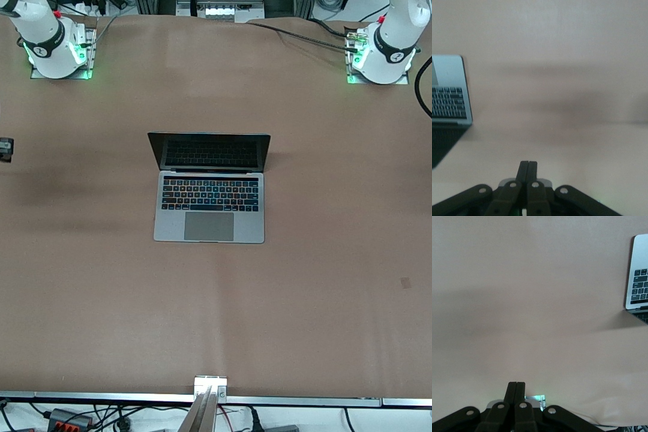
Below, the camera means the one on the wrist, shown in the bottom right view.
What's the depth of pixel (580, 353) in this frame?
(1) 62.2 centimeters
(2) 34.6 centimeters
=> (1) 62.2 centimeters
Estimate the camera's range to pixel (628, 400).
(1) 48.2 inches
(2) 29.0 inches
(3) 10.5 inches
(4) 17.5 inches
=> (2) 29.0 inches
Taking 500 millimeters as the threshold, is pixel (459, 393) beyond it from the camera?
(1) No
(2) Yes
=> (2) Yes
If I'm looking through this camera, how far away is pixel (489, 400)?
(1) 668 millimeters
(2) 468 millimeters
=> (1) 668 millimeters
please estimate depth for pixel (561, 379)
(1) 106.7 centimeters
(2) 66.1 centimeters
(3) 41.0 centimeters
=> (2) 66.1 centimeters
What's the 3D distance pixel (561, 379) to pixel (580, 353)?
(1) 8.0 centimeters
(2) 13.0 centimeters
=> (2) 13.0 centimeters
